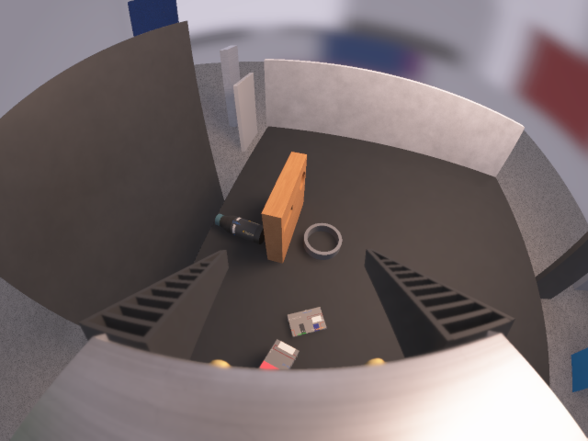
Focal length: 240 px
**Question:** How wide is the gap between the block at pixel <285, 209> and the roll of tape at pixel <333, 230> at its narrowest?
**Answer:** roughly 3.1 cm

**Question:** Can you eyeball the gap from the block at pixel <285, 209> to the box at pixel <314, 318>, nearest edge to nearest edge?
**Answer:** roughly 12.5 cm

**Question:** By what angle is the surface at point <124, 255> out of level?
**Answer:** roughly 90 degrees

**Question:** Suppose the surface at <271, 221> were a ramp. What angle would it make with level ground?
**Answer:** roughly 90 degrees

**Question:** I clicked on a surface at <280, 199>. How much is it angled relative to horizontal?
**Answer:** roughly 0 degrees

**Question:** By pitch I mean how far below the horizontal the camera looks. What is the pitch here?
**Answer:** roughly 52 degrees

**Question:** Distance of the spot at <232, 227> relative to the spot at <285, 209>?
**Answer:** roughly 18.8 cm

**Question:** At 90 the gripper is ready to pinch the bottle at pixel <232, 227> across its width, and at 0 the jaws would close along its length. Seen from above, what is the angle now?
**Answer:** roughly 21 degrees

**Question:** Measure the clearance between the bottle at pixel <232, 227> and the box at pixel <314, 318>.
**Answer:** roughly 18.0 cm

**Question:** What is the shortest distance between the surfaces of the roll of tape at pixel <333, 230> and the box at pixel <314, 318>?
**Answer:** roughly 11.9 cm

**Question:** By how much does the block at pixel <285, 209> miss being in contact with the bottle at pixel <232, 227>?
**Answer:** roughly 2.4 cm

